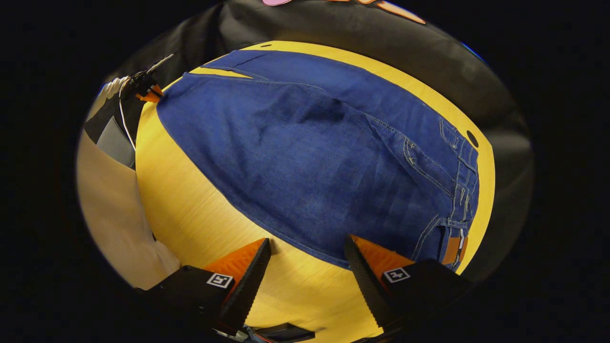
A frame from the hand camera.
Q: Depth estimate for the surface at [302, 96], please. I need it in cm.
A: 18.7
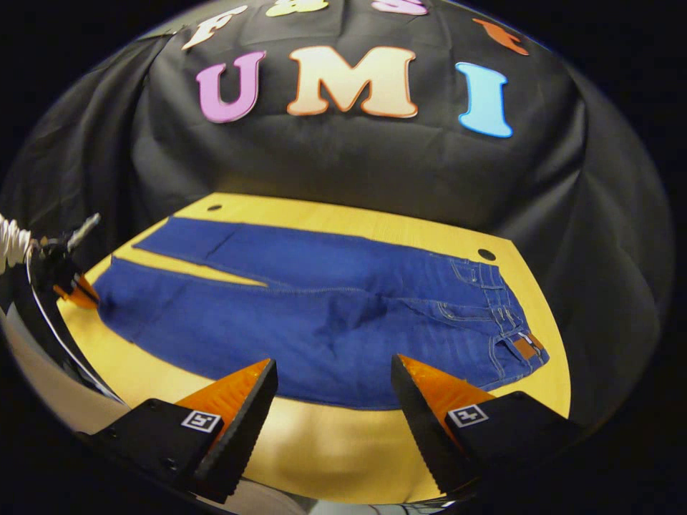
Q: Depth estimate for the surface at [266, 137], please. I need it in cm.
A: 59.9
